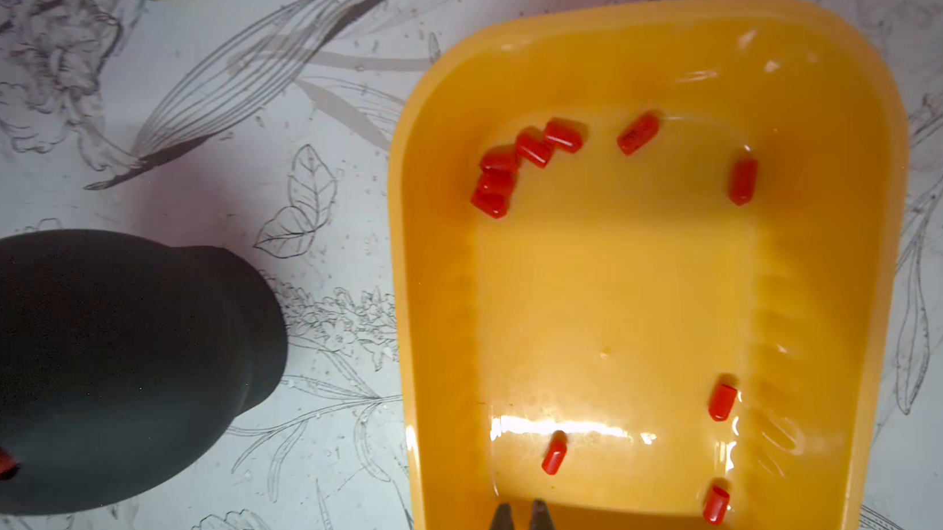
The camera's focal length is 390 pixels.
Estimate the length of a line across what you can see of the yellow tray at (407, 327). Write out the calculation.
Actual size ≈ 16.6 cm
Edges: (397, 326), (887, 326)
Size in pixels = 887 − 397 = 490 px
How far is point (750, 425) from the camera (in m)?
0.194
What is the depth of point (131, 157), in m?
0.230
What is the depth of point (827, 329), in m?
0.147
